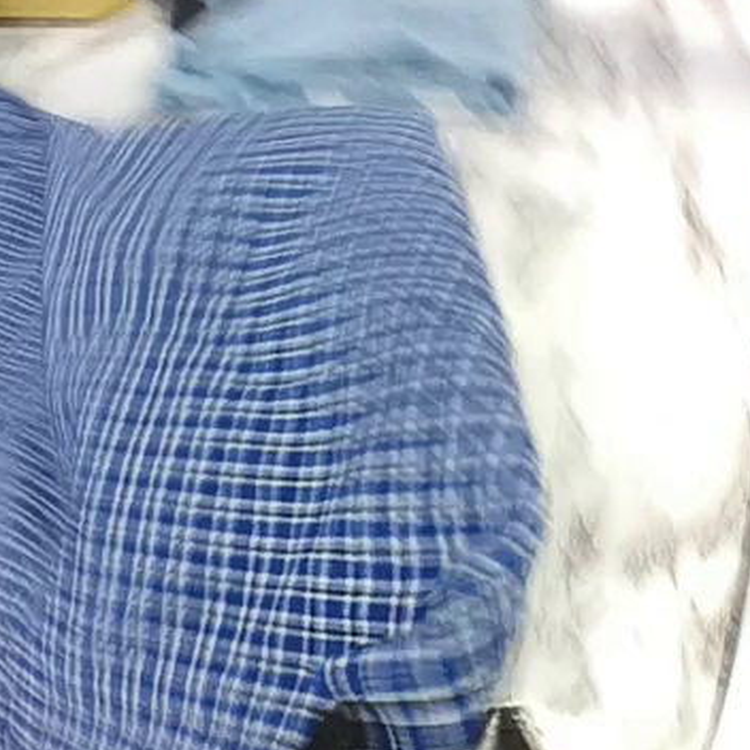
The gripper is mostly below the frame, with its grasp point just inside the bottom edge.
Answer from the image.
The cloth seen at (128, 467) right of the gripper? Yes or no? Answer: no
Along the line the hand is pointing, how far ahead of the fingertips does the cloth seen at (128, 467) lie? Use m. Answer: 0.15
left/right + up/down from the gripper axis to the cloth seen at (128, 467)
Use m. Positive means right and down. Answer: [-0.11, 0.05]
